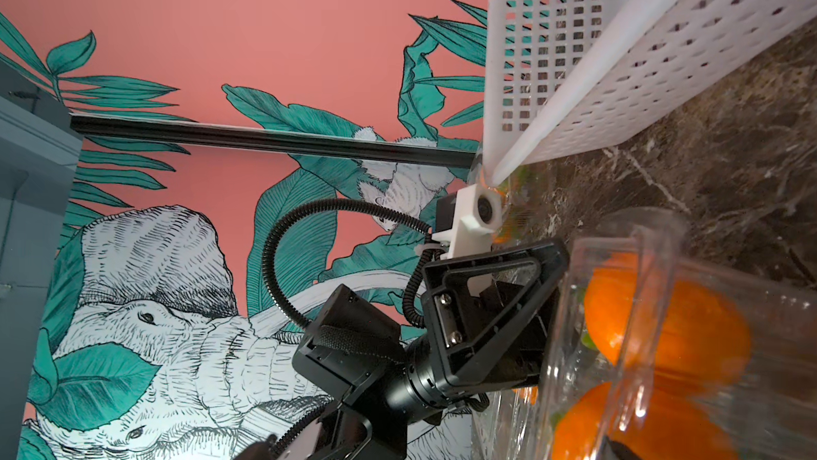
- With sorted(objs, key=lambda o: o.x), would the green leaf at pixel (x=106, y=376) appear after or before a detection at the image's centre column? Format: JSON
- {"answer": "before"}
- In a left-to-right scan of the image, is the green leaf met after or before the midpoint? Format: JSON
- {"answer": "before"}
